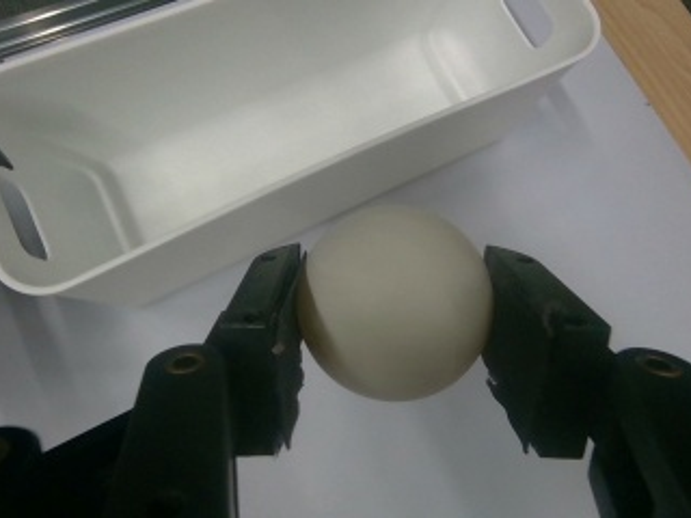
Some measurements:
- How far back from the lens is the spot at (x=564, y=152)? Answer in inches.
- ~12.2 in
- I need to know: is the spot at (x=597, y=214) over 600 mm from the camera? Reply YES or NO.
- NO
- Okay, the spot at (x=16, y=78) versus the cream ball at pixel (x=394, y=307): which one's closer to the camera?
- the cream ball at pixel (x=394, y=307)
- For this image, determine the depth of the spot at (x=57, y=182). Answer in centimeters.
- ~24.5 cm
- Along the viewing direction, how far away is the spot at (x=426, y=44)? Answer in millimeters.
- ~312 mm
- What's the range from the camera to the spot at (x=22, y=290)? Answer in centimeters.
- ~17.0 cm
